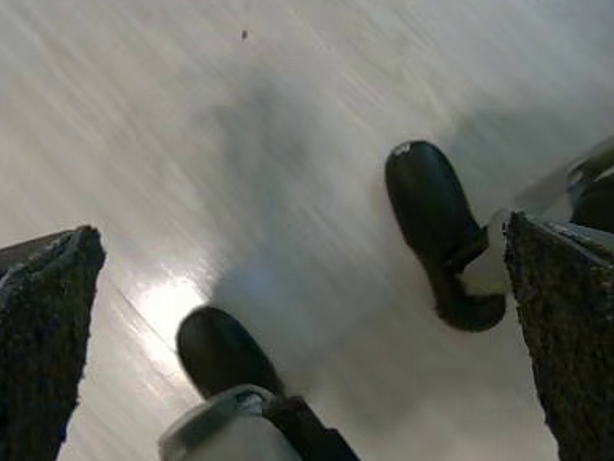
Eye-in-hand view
What's the distance to pixel (213, 125) from the camera position? In mm, please.
613 millimeters
what is distance of pixel (149, 273) to the camera
In mm, please.
608 millimeters
From where this photo was taken, how far away is pixel (92, 24)? In mm, please.
598 millimeters
how far apart pixel (302, 35) and pixel (92, 24)
In mm, please.
206 millimeters
